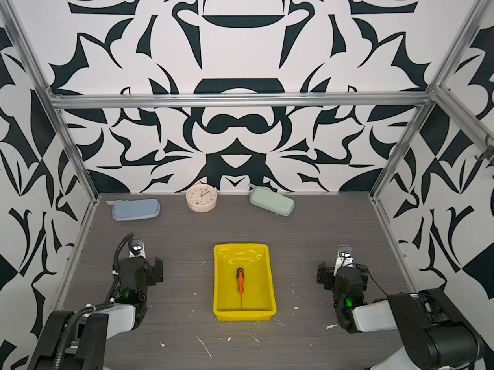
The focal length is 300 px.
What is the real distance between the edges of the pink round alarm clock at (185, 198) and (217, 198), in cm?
12.6
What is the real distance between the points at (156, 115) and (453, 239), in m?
1.003
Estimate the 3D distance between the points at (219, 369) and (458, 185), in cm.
84.6
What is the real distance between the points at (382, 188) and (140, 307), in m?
1.054
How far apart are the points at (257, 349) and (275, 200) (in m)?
0.581
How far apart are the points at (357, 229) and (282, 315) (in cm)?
46.7
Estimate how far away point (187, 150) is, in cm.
111.9
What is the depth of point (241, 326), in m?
0.887
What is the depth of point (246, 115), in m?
1.023
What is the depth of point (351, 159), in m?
1.156
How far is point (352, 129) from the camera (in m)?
1.061
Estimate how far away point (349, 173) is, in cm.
120.1
